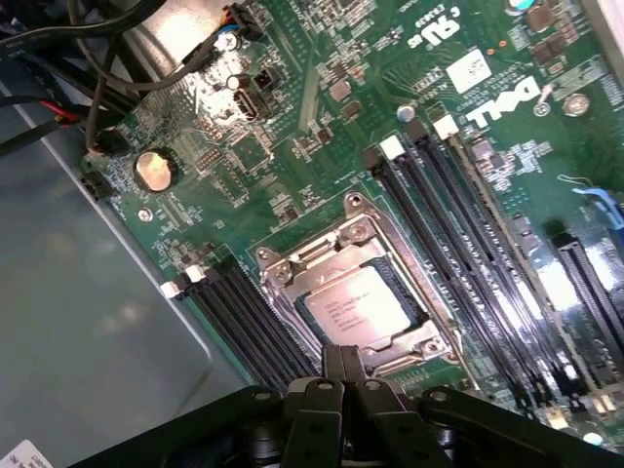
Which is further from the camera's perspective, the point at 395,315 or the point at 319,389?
the point at 395,315

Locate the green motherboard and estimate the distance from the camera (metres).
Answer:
[293,117], 0.171 metres

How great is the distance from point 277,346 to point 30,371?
0.114 metres

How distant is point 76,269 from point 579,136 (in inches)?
8.90

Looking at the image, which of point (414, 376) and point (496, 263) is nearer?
point (496, 263)

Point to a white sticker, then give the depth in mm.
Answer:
(470, 71), 148 mm

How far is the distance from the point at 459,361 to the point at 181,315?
0.154 m

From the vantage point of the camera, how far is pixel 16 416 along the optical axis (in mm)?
136

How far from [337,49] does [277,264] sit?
4.07 inches

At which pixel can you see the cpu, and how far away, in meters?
(363, 307), 0.189 meters

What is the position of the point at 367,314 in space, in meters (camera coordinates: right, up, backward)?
(0.027, -0.038, -0.189)

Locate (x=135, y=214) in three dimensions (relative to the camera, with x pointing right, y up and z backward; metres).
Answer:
(-0.098, 0.013, -0.212)

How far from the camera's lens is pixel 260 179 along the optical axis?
0.186 meters

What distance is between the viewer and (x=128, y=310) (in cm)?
19.5

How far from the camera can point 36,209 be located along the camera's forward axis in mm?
179

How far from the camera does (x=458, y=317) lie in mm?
185

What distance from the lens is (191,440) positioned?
0.081m

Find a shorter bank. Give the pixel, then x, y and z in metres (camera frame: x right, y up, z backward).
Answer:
(239, 312), at (-0.040, -0.041, -0.215)

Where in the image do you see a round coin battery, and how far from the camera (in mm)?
(154,171), 193 mm

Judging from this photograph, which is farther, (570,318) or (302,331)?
(302,331)

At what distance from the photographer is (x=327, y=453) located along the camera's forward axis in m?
0.074

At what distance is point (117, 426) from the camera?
6.44 inches
